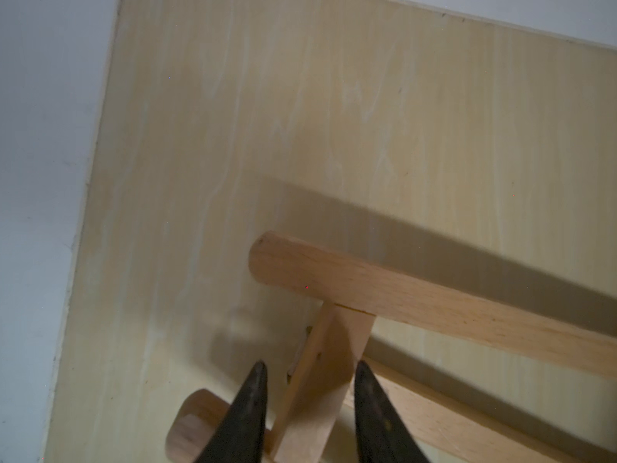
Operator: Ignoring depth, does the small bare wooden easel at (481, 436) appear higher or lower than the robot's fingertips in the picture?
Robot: lower
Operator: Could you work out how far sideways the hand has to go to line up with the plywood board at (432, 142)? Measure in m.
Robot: right 0.067
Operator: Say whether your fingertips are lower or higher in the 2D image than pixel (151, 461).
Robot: higher
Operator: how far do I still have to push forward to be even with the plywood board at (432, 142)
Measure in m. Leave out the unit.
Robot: 0.082
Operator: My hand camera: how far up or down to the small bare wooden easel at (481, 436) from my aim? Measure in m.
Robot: down 0.043
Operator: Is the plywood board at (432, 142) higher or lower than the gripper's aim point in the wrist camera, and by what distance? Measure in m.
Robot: up 0.063
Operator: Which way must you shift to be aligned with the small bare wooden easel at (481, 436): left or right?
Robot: right
